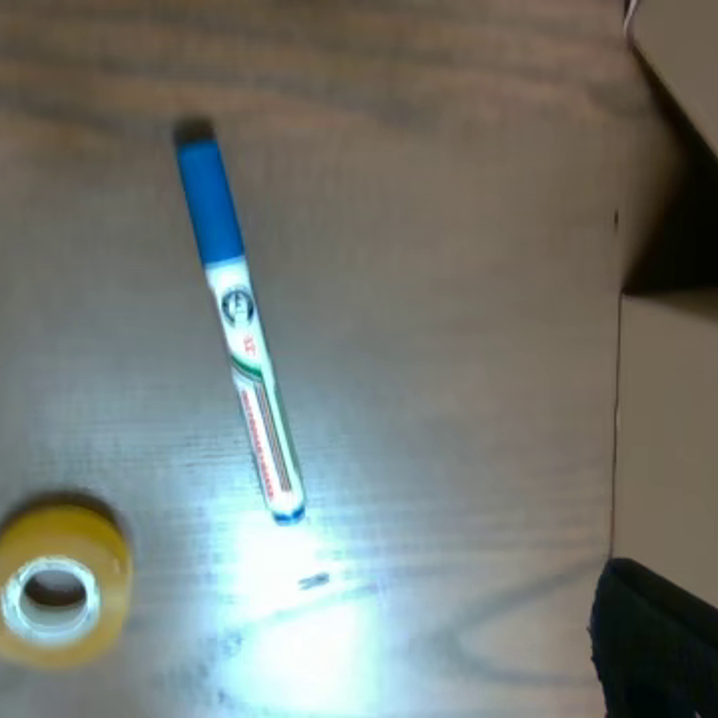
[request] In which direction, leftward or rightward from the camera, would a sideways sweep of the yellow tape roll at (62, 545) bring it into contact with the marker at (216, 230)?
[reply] Rightward
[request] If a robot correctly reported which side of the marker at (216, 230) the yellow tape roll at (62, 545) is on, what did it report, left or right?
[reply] Left
